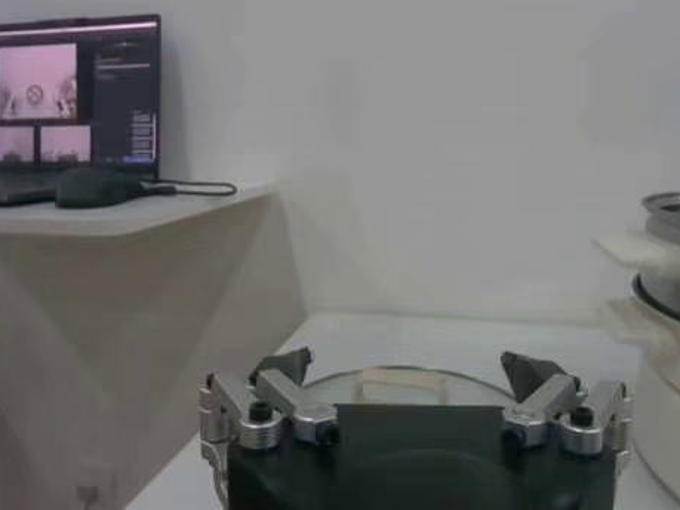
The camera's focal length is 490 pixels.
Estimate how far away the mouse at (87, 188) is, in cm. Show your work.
True size ≈ 9.5 cm
Opposite edges: (57, 188), (144, 188)
Size in the image = 144 - 57 = 87 px
Depth = focal length * true size / size in the image = 490 * 9.5 / 87 = 53.5 cm
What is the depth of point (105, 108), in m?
0.774
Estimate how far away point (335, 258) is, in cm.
78.2
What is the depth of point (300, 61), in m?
0.741
